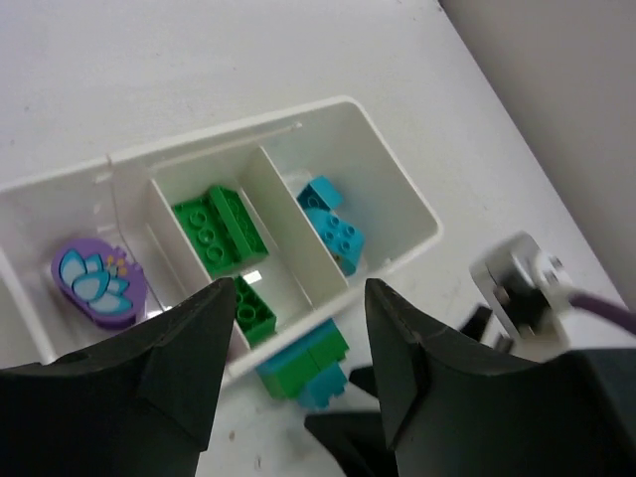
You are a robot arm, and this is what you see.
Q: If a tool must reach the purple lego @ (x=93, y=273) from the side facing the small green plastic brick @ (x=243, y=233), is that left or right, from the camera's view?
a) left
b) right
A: b
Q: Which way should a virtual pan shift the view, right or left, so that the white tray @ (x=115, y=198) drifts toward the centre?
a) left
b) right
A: a
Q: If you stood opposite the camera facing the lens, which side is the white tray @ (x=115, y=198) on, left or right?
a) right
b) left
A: a
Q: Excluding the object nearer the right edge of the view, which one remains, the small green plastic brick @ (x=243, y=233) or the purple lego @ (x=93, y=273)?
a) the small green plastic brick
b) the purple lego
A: b
